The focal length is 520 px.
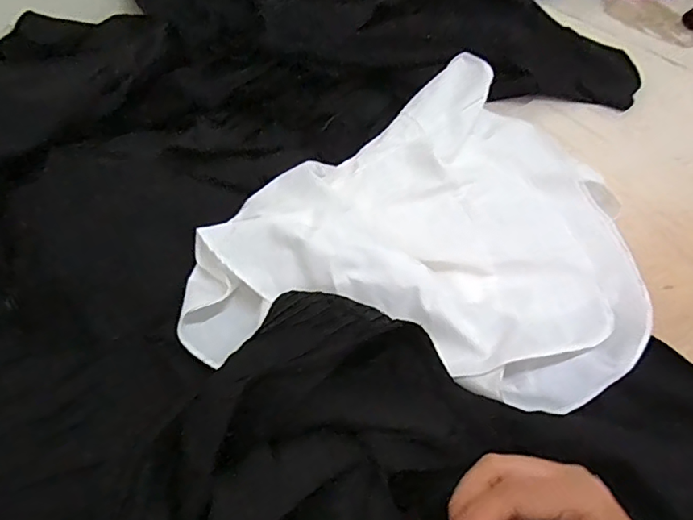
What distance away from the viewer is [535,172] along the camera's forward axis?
50.7 cm

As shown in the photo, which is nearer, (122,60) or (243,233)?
(243,233)

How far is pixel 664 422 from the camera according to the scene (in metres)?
0.366

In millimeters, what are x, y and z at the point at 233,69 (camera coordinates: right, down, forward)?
(-156, -261, 719)

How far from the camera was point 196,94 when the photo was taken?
0.682m

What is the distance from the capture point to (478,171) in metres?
0.497

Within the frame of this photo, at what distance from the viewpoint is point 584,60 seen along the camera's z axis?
0.741 meters

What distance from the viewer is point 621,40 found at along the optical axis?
77.9cm

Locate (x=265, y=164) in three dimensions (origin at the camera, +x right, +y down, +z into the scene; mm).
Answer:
(-89, -106, 576)

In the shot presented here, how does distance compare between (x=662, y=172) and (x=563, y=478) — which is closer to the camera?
(x=563, y=478)

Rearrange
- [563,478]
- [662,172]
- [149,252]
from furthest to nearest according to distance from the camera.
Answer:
[662,172], [149,252], [563,478]

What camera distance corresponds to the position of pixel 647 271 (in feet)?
1.652

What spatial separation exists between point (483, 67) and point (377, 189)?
0.152 metres

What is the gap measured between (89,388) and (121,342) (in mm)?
42

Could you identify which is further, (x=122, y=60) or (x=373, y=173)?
(x=122, y=60)

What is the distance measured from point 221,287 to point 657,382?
34.1 cm

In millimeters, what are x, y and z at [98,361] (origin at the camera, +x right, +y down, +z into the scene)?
(-191, 78, 401)

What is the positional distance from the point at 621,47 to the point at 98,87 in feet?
2.356

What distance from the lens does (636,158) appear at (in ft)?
2.037

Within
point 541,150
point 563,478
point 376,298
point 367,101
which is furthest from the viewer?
point 367,101

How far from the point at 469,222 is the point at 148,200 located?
29.5 centimetres

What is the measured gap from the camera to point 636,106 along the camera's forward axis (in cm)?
68.1

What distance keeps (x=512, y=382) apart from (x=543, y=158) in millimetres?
240
